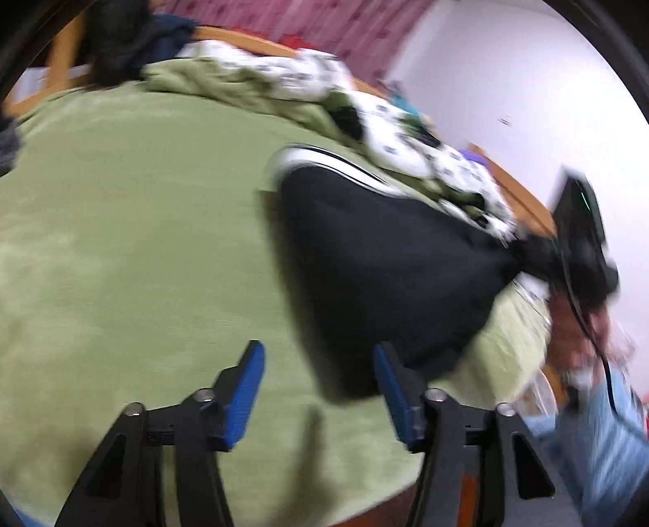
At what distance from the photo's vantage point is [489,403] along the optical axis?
0.239m

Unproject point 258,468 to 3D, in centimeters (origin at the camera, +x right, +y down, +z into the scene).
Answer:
(-3.6, 11.2, 10.2)

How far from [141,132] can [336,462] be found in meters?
0.499

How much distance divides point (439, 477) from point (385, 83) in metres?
2.709

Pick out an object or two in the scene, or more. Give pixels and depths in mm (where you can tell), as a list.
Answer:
- blanket (118,243): 154 mm
- rumpled white spotted duvet (406,132): 807 mm
- pants (377,251)

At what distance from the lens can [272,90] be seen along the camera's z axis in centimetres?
62.8

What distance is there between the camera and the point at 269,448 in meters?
0.114

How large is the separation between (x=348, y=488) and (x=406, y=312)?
0.124 m

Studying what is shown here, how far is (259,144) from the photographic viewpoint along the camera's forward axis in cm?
44.6

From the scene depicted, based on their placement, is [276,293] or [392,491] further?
[276,293]

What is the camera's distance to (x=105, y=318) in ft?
0.370

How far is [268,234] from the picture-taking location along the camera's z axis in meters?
0.253

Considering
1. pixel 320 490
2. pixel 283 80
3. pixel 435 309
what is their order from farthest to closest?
pixel 283 80
pixel 435 309
pixel 320 490

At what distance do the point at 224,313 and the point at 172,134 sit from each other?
356mm

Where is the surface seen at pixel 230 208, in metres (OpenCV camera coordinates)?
(-0.101, -0.061, 0.256)

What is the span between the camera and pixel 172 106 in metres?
0.439

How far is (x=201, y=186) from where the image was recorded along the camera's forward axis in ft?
0.856

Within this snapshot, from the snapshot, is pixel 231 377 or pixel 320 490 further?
pixel 320 490
